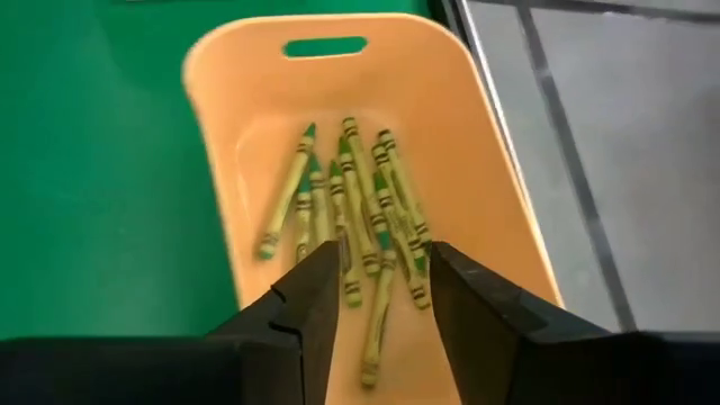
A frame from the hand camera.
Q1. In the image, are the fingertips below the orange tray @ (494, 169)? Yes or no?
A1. Yes.

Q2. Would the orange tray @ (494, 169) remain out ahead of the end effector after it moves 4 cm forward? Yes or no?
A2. Yes

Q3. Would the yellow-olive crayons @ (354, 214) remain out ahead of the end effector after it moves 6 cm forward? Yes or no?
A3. Yes

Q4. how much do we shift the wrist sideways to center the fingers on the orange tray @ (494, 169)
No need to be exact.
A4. Looks like 6 cm right.

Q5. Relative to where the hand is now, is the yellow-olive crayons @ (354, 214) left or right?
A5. My answer: left.

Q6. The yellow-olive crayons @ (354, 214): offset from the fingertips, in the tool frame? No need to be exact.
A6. Shift 1 cm left, 3 cm down and 11 cm forward.

